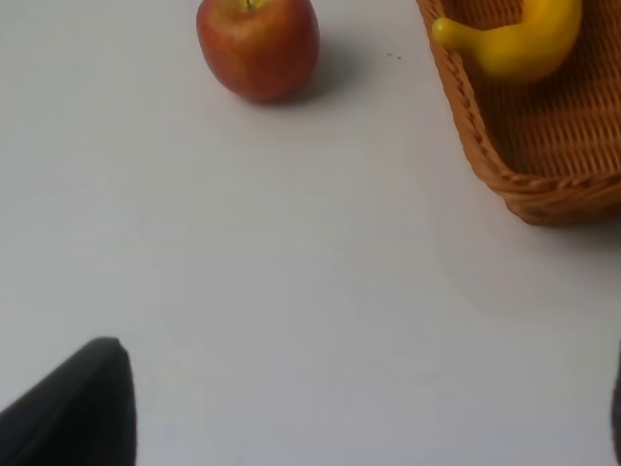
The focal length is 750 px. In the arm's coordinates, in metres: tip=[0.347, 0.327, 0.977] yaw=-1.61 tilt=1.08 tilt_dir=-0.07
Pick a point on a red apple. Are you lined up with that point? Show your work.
Red apple: pixel (259, 37)
Going straight down, the gripper lands: below the picture
Gap right in the picture ≈ -0.048 m
Gap up in the picture ≈ 0.301 m
Picture right, in the arm's axes = (cos(yaw), sin(yaw)) = (cos(-1.61), sin(-1.61)) = (-0.039, -0.999)
Picture up, in the arm's axes = (-sin(yaw), cos(yaw)) = (0.999, -0.039)
Move = gap right × picture right + gap up × picture up = -0.048 × (-0.039, -0.999) + 0.301 × (0.999, -0.039) = (0.303, 0.036) m
Target = tip + move = (0.347, 0.327) + (0.303, 0.036) = (0.650, 0.363) m
Distance to move = √(0.303² + 0.036²) = 0.305 m
Lined up (within 0.02 m)? 0.305 ≥ 0.02, so no
